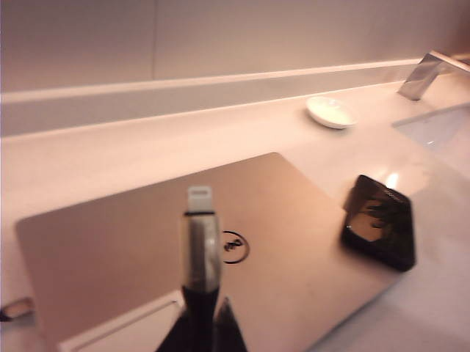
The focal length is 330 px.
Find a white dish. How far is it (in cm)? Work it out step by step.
Location: (328, 111)
Opposite edges: (307, 107), (355, 118)
Apparent span = sqrt((355 - 307)^2 + (118 - 107)^2) = 49 px
Real span: about 9.6 cm
Distance from the camera = focal length * real span / apparent span = 330 * 9.6 / 49 = 64.7 cm
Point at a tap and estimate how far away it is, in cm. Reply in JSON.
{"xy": [435, 61], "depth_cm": 77.0}
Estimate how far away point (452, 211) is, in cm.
49.2
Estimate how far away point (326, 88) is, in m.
0.738
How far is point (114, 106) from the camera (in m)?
0.474
